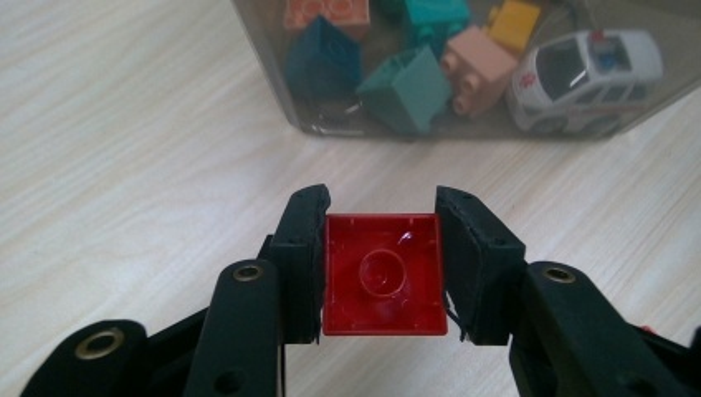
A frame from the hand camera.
> how far is point column 276, row 260 from point column 181, row 38 in real life
~21.5cm
> Report the depth value at point column 169, row 85.
~21.7cm
> Which of point column 276, row 260 or point column 109, row 20 is the shorter distance from the camera?
point column 276, row 260
> Does point column 548, row 308 lie farther from the camera than point column 133, row 85? Return a boolean.
false
